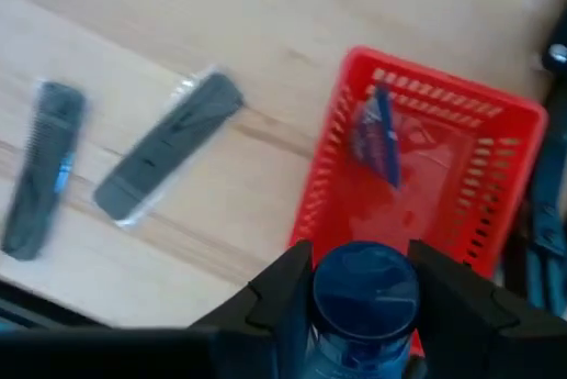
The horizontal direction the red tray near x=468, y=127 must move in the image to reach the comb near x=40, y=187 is left.
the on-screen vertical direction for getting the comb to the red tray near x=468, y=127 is up
